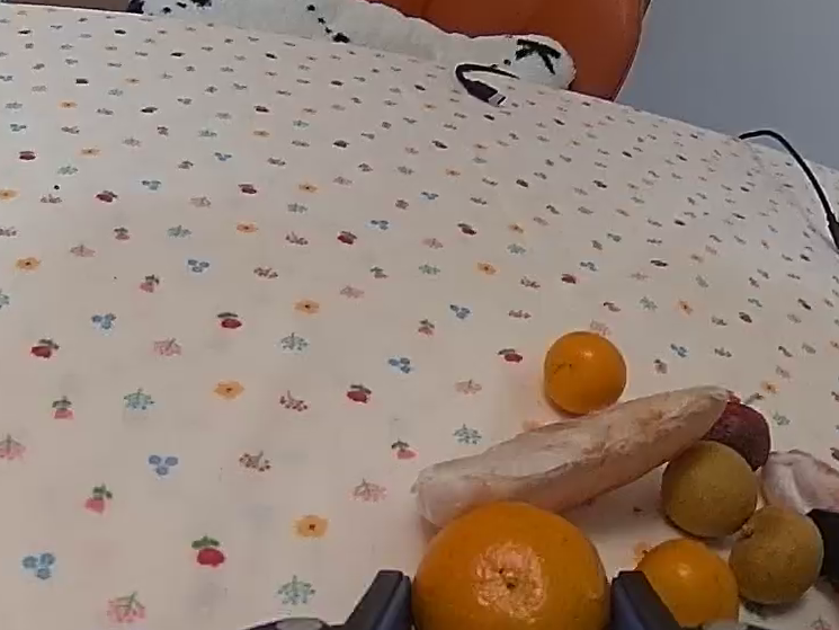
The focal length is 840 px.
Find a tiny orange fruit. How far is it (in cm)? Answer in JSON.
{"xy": [583, 367], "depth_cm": 24.8}
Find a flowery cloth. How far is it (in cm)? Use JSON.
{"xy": [59, 327], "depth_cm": 20.5}
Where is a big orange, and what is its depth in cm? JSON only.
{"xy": [509, 586], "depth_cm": 14.0}
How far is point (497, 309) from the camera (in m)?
0.291
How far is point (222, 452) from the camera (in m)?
0.194
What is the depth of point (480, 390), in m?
0.250
